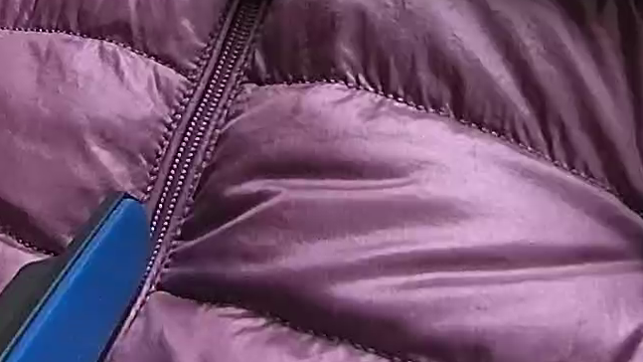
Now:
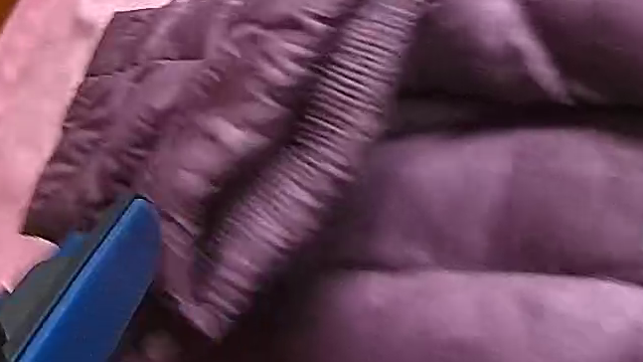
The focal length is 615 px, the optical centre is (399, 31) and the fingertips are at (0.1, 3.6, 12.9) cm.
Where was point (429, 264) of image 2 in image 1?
out of view
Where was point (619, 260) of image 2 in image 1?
[131, 24]
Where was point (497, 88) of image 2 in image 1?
out of view
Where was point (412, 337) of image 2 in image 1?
out of view
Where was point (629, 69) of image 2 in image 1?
out of view
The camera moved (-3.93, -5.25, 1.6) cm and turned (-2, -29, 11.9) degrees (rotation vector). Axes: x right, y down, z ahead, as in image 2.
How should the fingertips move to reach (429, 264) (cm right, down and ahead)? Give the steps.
Same point in image 1: out of view, so can't triangulate
Depth by eye ≈ 14.6 cm
Right of the camera ≈ 0.8 cm
Down from the camera ≈ 5.8 cm
Offset = (right, down, depth) - fingertips = (0.8, 5.8, 14.6) - (0.1, 3.6, 12.9) = (0.7, 2.2, 1.7) cm
If I closed now, would that point be between the fingertips? no
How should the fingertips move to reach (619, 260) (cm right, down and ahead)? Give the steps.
Same point in image 1: (131, 24)
Lens distortion: too large to triangulate
Depth by eye ≈ 12.0 cm
Right of the camera ≈ 4.7 cm
Down from the camera ≈ 4.9 cm
Offset = (right, down, depth) - fingertips = (4.7, 4.9, 12.0) - (0.1, 3.6, 12.9) = (4.6, 1.3, -0.9) cm
If I closed now, would that point be between the fingertips? maybe
